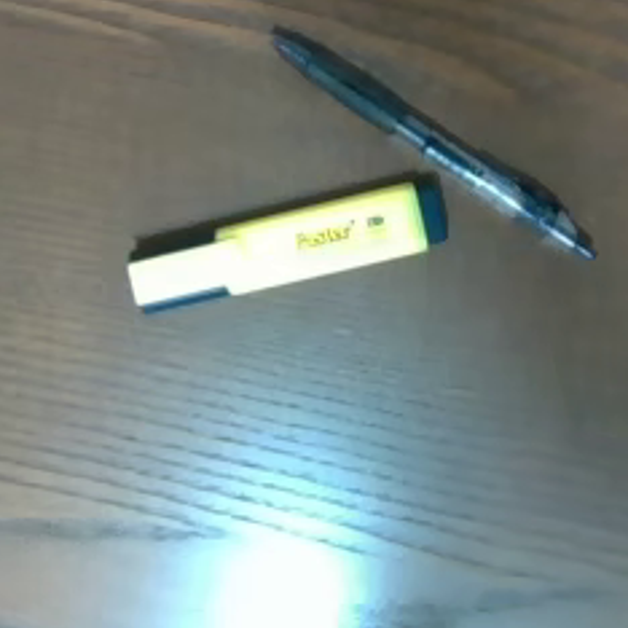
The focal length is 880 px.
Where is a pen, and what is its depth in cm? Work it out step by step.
Pixel: (516, 197)
Endpoints: (272, 37), (592, 243)
Size in the image = √((592 − 272)² + (243 − 37)²) = 381 px
True size ≈ 14.3 cm
Depth = focal length × true size / size in the image = 880 × 14.3 / 381 = 33.0 cm
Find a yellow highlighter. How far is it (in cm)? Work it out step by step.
Pixel: (374, 226)
Endpoints: (133, 281), (445, 210)
Size in the image = √((445 − 133)² + (281 − 210)²) = 320 px
True size ≈ 11.6 cm
Depth = focal length × true size / size in the image = 880 × 11.6 / 320 = 31.9 cm
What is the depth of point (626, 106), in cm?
33.0
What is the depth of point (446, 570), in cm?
33.5
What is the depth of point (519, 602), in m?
0.335
